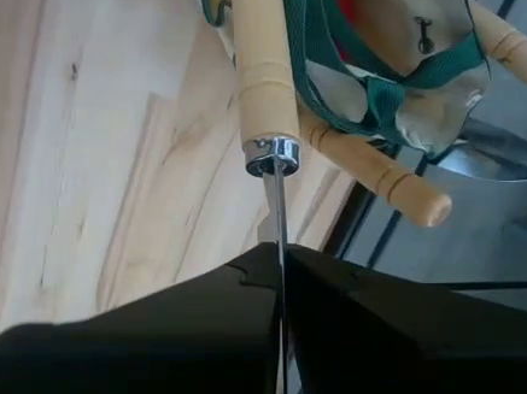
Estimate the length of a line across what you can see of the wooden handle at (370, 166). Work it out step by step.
Physical span: about 1.7 cm
Edges: (359, 182), (380, 152)
Span in the image = sqrt((380 - 359)^2 + (182 - 152)^2) = 37 px
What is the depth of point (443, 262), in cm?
253.7
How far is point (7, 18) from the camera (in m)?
0.210
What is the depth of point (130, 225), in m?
0.305
